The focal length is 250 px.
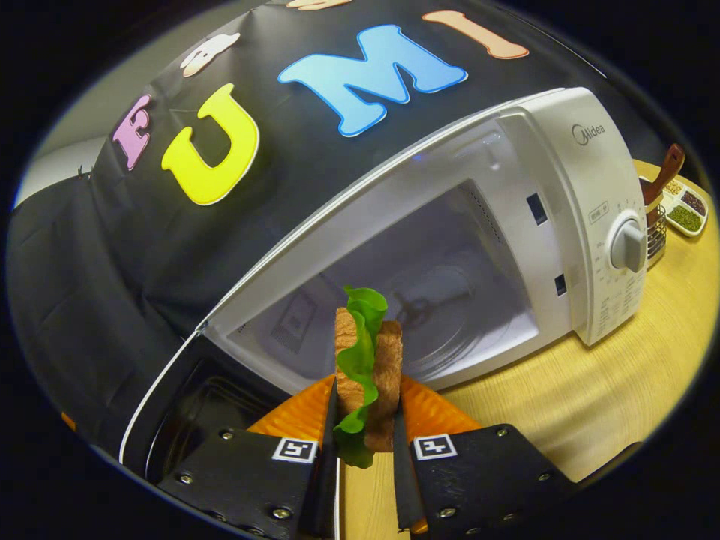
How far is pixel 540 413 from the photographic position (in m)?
0.13

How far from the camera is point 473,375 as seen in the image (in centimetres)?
21.5

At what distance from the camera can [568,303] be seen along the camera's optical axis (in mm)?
147

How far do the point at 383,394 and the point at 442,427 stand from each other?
0.04 metres

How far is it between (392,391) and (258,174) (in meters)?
0.52

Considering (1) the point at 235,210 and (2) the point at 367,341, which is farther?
(1) the point at 235,210

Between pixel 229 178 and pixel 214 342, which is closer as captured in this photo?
pixel 214 342

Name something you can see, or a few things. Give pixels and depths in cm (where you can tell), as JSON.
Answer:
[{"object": "brown utensil", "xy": [665, 173]}, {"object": "white microwave", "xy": [556, 187], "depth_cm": 9.7}, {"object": "wooden table", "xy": [593, 397]}]

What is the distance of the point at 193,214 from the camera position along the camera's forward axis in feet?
1.67

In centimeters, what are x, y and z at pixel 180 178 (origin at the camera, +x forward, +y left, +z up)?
(46.1, 47.7, 27.8)

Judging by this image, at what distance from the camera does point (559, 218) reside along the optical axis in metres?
0.11

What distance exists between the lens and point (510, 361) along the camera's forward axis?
0.20 metres

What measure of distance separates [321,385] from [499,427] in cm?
9.6

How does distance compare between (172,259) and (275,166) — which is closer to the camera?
(275,166)

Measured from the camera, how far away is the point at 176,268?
583 millimetres

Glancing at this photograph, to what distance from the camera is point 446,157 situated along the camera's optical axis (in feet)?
0.35

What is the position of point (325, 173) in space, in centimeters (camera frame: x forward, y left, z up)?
(44.5, 7.0, 22.0)

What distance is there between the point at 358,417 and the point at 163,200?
0.77 m
